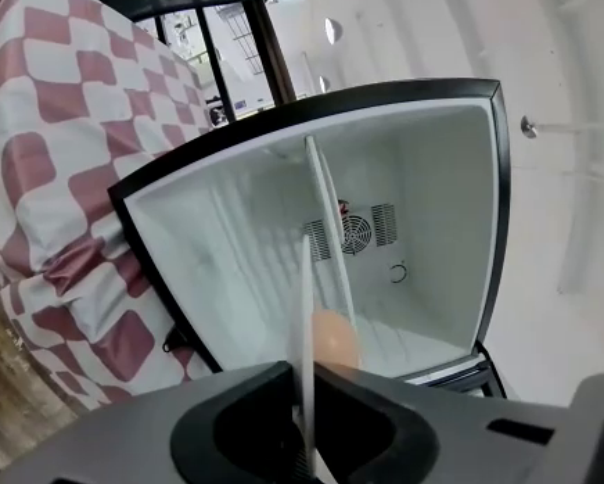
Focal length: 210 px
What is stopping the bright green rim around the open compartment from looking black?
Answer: Nothing; the rim is black, not green.
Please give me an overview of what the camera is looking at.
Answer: The camera looks into an open, mostly empty white compartment with a dark rim, which appears to be a small fridge, with a vent and fan grille at the back. A gripper at the bottom of the view is near a smooth brown egg-like object. Beside the compartment there is a checked cloth, and pale walls and a barred window are in the background.
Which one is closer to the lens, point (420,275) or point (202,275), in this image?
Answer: point (202,275)
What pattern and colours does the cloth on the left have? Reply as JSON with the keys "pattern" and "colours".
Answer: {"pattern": "checked", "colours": ["white", "dusky red"]}
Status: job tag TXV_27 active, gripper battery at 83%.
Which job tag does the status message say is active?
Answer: The active job tag is TXV_27.
